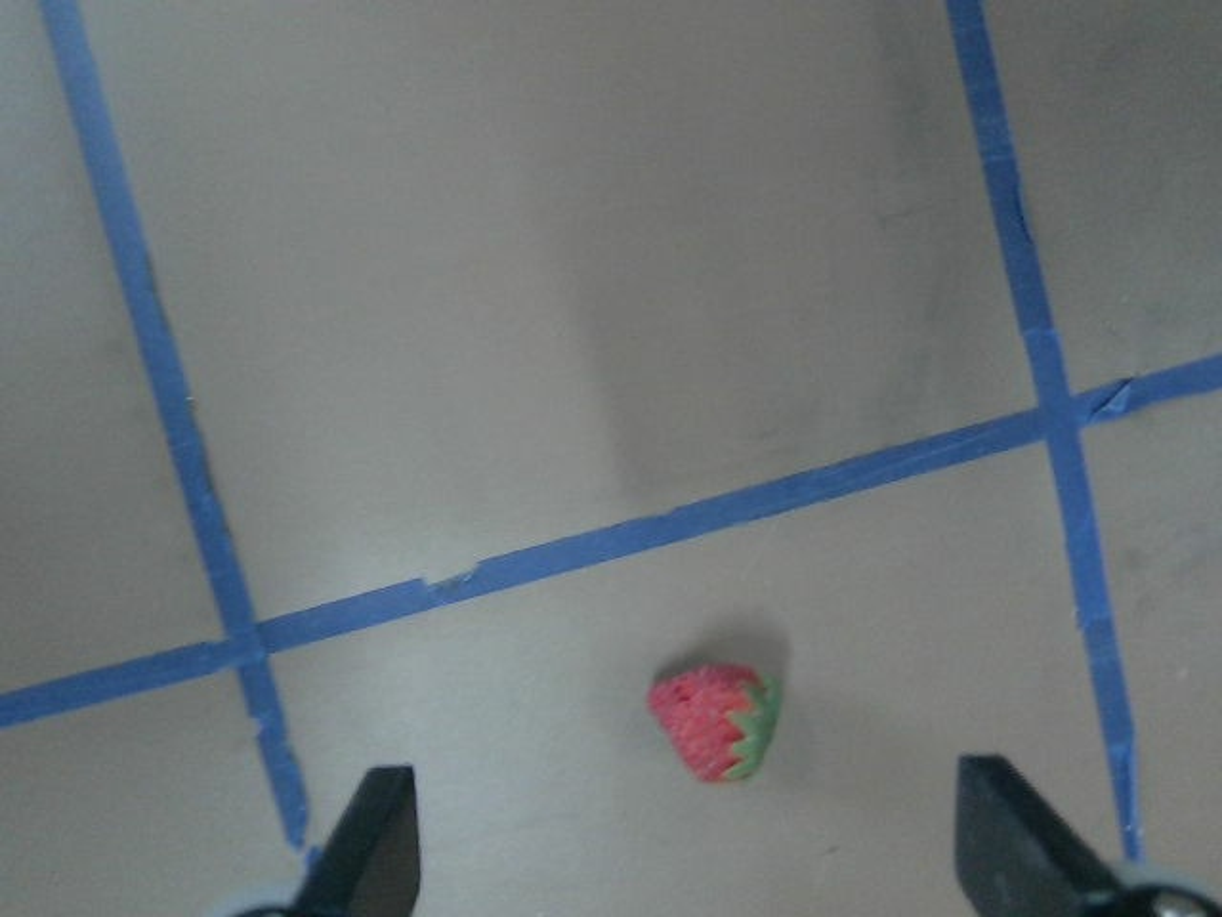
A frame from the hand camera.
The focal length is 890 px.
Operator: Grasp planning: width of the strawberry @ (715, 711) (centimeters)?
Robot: 3.1
